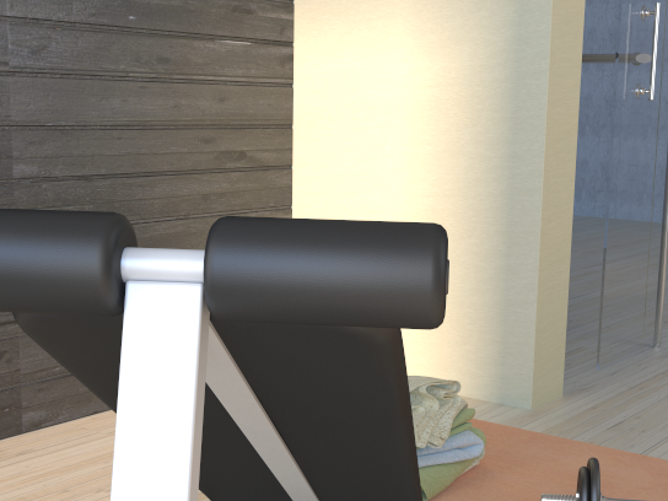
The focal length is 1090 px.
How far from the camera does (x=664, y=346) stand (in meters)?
3.86

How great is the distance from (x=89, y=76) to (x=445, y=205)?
104cm

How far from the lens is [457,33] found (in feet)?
10.0

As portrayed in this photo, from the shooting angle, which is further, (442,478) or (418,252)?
(442,478)

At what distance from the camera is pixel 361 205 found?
3316 millimetres

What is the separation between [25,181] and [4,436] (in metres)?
0.63

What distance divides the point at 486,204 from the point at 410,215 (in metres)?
0.26

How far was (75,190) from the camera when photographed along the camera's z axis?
280 centimetres

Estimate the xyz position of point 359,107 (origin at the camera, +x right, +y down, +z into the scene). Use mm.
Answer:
(76, -427, 3287)

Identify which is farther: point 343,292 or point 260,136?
point 260,136

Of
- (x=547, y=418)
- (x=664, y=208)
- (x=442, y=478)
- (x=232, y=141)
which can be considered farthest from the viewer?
(x=664, y=208)

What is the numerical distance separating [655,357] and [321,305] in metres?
3.09

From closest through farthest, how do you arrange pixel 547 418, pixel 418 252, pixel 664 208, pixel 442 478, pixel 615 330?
pixel 418 252 < pixel 442 478 < pixel 547 418 < pixel 615 330 < pixel 664 208

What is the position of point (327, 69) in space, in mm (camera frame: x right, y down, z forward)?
(-19, -549, 3348)

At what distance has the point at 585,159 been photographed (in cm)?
396

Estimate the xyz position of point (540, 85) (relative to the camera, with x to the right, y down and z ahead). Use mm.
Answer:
(553, -440, 2912)

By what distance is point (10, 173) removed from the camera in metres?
2.65

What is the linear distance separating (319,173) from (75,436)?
1.15m

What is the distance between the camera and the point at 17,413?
107 inches

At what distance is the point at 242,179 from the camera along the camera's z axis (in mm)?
3291

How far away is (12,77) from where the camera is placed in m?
2.63

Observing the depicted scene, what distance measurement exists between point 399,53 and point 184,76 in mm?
620

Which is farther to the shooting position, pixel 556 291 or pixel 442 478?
pixel 556 291
